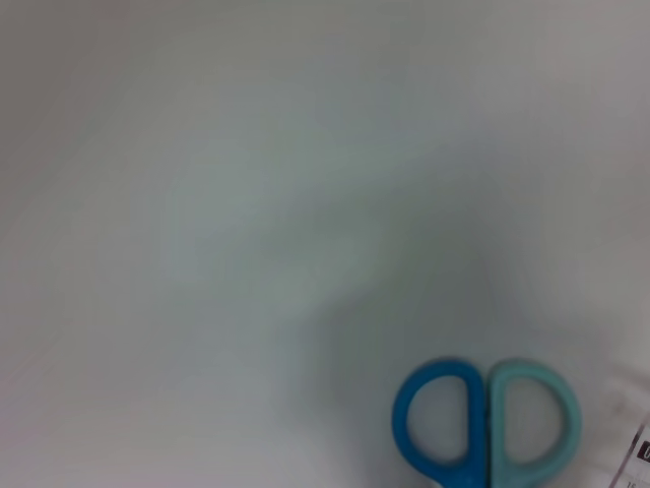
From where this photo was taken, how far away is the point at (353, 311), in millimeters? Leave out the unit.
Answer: 184
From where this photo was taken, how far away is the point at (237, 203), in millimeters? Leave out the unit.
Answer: 186
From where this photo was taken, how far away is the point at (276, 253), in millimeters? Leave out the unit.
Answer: 186
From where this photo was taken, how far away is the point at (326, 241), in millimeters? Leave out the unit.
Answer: 184
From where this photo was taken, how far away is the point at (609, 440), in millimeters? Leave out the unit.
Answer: 178
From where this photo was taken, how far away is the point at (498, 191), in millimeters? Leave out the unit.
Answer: 179
